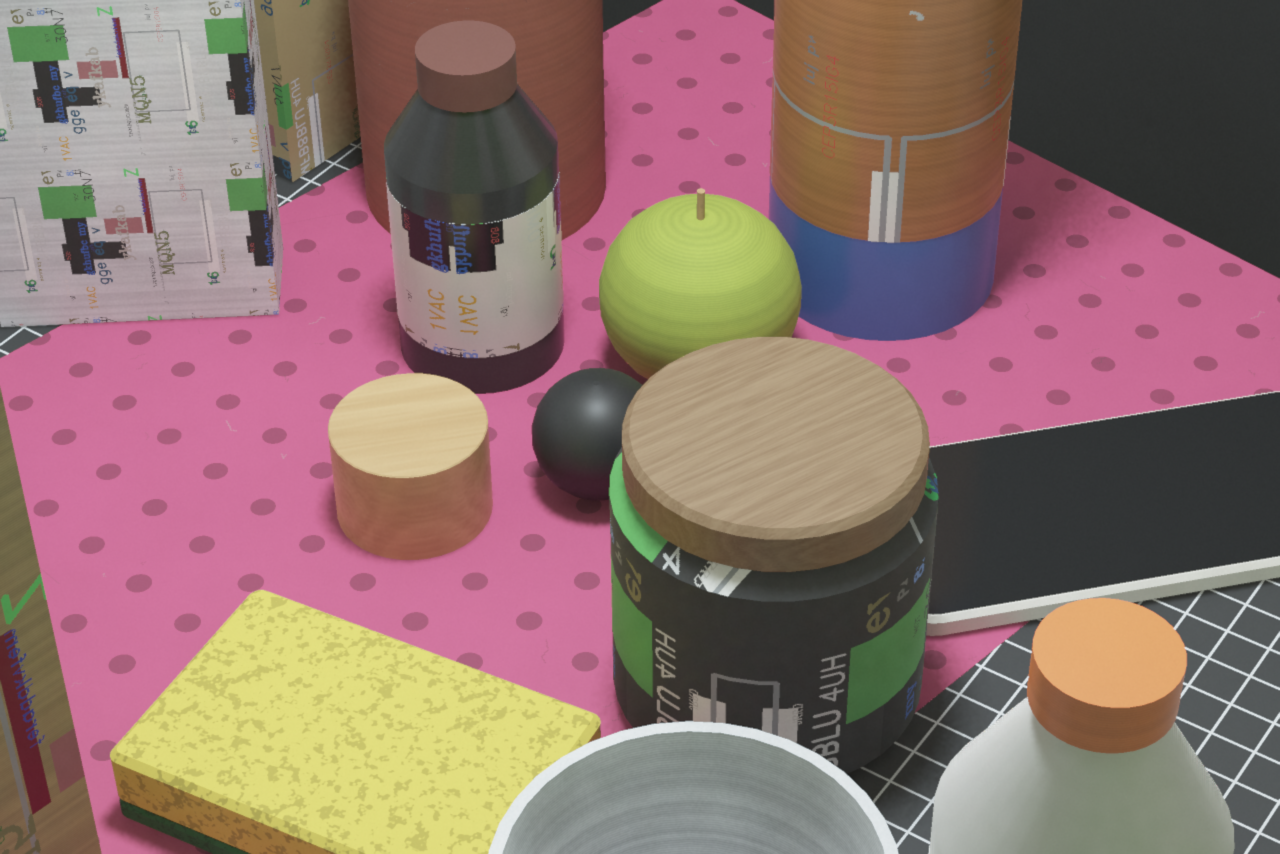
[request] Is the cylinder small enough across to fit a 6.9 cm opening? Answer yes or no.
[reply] yes
